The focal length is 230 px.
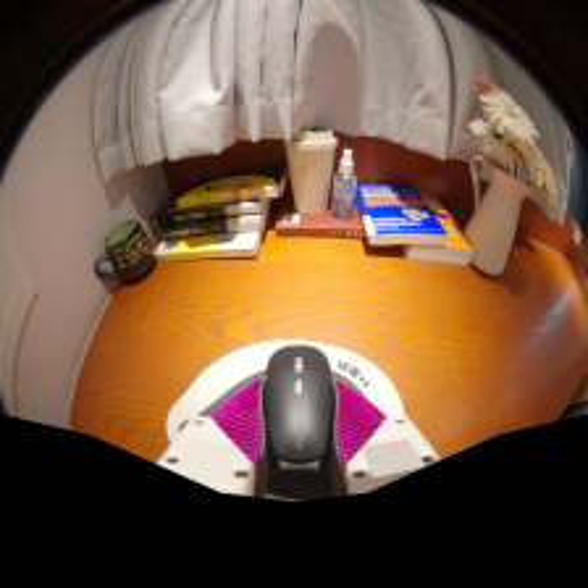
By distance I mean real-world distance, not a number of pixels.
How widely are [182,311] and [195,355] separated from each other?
0.279ft

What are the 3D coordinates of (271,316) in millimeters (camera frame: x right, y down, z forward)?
(-31, 31, 310)

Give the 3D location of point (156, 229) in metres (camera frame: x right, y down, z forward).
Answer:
(-0.286, -0.132, 0.400)

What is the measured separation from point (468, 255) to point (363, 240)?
8.57 inches

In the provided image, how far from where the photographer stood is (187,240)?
0.402m

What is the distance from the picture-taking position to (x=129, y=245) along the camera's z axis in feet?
1.032

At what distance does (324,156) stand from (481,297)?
0.370 m

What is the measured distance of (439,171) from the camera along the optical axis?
0.414 m

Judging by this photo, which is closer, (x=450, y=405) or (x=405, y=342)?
(x=450, y=405)

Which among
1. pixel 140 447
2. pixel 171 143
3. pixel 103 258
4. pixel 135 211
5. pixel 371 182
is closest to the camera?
pixel 140 447

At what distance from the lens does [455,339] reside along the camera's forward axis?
0.263 meters

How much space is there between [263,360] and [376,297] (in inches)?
7.15

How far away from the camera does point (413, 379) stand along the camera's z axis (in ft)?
0.775

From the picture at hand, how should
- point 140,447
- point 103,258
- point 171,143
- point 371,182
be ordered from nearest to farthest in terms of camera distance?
point 140,447
point 171,143
point 103,258
point 371,182

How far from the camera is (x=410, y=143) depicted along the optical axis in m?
0.285

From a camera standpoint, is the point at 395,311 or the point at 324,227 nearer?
the point at 395,311

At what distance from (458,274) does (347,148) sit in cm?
34.2

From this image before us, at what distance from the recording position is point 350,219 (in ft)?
1.333

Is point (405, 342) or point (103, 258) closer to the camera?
point (405, 342)

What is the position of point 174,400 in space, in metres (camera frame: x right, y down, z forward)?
(-0.148, 0.132, 0.232)

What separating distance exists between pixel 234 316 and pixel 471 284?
409 millimetres

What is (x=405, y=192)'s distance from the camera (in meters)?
0.427

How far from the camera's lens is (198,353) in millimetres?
276
